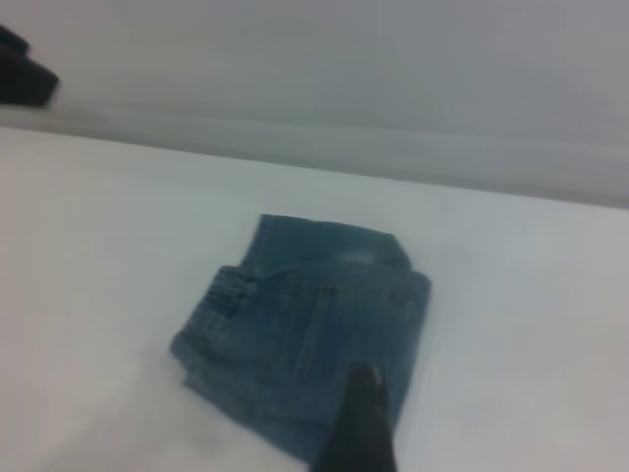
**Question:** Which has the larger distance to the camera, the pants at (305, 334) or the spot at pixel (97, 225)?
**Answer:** The spot at pixel (97, 225).

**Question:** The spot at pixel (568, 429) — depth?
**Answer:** 61.8 cm.

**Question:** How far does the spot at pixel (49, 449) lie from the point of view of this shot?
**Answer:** 69.1 cm.

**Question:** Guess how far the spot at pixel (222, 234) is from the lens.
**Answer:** 84.8 cm.

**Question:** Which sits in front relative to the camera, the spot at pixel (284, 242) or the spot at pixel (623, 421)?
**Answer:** The spot at pixel (623, 421).

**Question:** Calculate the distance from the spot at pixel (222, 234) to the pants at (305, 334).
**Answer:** 22.3 cm.

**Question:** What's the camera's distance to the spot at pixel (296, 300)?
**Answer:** 73.1 cm.

